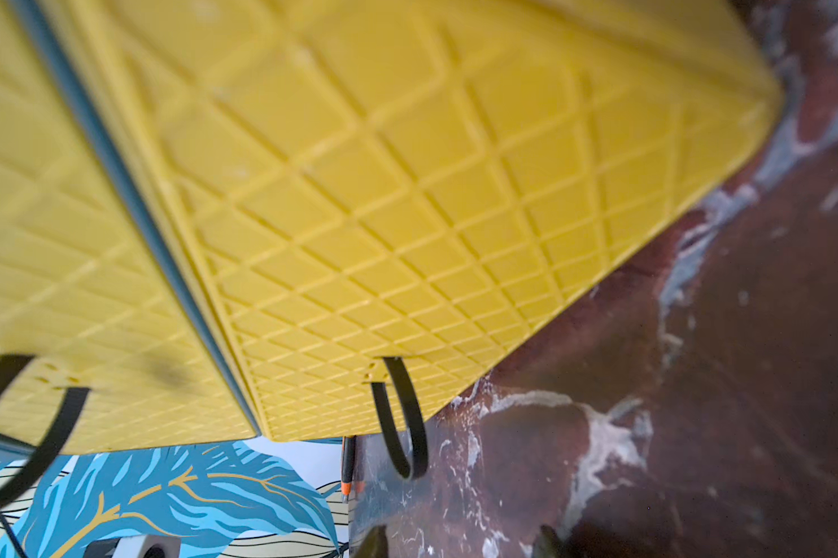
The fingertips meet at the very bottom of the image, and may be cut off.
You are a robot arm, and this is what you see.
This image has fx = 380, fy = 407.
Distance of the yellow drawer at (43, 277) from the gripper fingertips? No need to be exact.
93 millimetres
